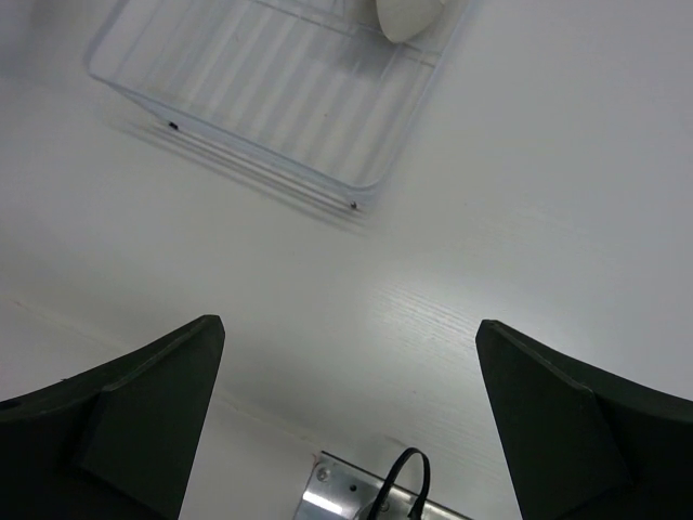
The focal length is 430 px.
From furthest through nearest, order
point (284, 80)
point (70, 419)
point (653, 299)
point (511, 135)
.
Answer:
point (284, 80)
point (511, 135)
point (653, 299)
point (70, 419)

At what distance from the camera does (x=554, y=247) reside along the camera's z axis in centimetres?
42.9

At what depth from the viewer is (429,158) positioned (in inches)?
18.06

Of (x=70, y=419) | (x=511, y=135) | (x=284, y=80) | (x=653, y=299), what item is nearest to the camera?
(x=70, y=419)

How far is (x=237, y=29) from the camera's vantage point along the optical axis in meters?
0.511

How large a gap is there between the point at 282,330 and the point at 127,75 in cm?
36.7

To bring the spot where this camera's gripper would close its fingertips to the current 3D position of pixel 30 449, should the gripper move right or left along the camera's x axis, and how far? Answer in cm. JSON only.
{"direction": "left", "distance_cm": 4.4}

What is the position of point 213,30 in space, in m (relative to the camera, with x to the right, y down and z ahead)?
(-0.171, -0.286, 0.514)

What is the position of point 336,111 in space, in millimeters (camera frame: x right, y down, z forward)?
(-21, -174, 479)

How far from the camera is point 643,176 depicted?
437 mm

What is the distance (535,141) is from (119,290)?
47.2 cm

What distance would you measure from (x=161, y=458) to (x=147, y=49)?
557 mm

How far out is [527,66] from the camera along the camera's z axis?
18.58 inches

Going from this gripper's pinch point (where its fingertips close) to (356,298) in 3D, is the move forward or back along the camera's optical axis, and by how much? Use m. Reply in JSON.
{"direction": "forward", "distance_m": 0.284}

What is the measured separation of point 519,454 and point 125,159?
51.4 centimetres

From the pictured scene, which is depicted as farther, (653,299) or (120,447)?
(653,299)

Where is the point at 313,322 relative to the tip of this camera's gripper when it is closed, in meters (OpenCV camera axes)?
(-0.038, 0.036, 0.281)

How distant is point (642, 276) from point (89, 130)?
62.8 cm

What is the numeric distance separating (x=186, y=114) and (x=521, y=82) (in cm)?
36.9

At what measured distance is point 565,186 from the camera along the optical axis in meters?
0.441

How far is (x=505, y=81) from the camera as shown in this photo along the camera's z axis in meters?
0.470

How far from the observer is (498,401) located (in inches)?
5.05

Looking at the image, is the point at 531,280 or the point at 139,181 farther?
the point at 139,181

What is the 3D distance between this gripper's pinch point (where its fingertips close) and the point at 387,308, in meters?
0.282

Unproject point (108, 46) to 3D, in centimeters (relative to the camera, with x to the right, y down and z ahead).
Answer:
(-30.3, -27.1, 51.9)

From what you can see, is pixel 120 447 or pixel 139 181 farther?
pixel 139 181

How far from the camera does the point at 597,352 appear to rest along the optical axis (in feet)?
1.329
